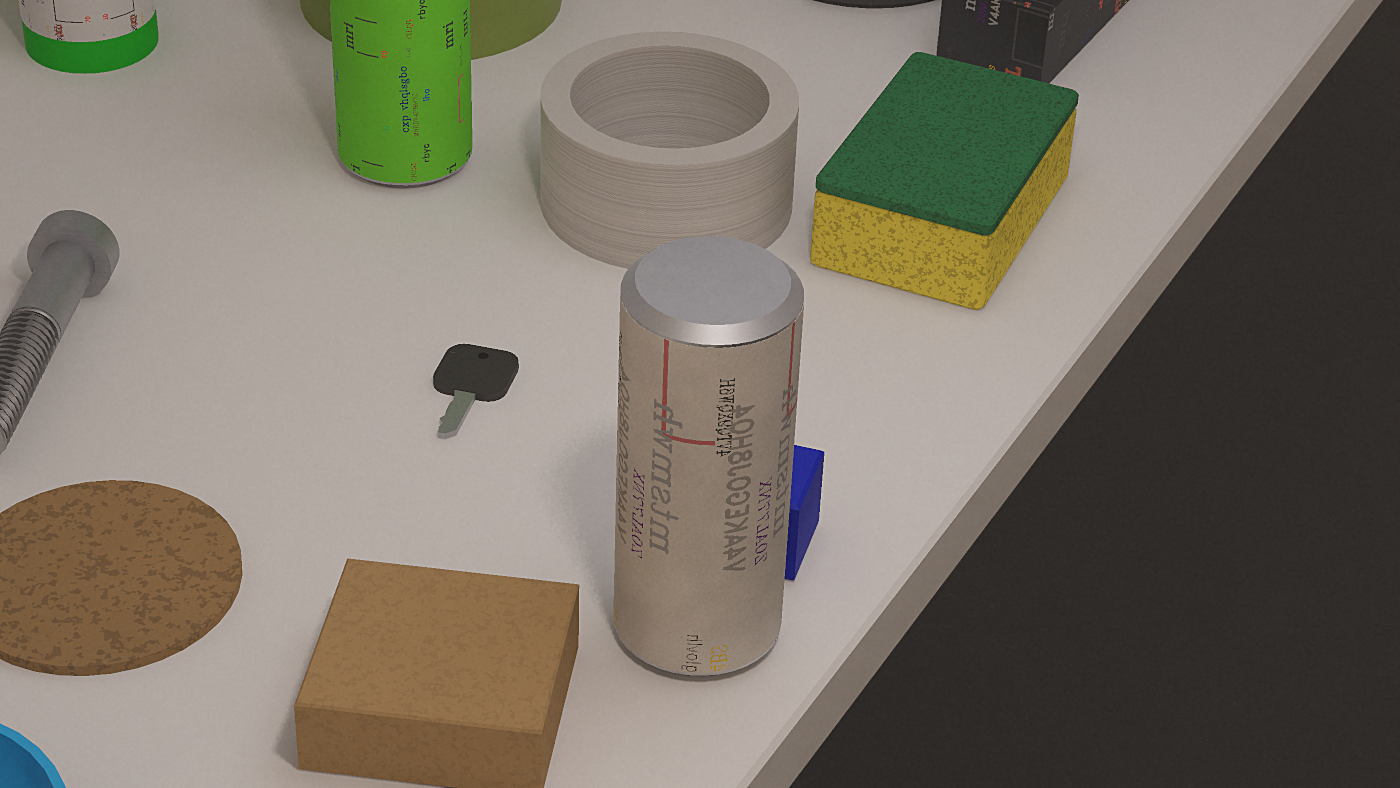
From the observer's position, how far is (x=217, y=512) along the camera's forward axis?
2.892ft

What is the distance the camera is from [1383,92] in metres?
2.991

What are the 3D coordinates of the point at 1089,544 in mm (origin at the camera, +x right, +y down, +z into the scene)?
(341, 132, 2346)

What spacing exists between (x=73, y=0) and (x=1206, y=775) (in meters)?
1.309

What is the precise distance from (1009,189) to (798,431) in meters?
0.132

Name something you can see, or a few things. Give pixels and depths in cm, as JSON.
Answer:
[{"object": "coaster", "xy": [111, 576], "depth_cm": 85.4}, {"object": "can", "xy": [705, 452], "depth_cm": 77.4}]

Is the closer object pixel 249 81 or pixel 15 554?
pixel 15 554

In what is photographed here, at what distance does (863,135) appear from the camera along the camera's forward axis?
1.016m

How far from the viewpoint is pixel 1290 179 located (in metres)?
2.838

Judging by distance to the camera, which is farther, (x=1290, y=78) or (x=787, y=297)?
(x=1290, y=78)

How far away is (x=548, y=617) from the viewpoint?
2.662 ft

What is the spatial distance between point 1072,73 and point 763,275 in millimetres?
405

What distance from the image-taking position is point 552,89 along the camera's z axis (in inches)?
40.13

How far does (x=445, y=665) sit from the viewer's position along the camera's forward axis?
2.601 feet

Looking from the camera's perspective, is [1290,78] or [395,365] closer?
[395,365]

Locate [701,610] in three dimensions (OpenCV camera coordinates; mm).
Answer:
(0, 65, 811)

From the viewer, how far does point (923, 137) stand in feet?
3.336

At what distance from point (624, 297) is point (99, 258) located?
28.3 centimetres
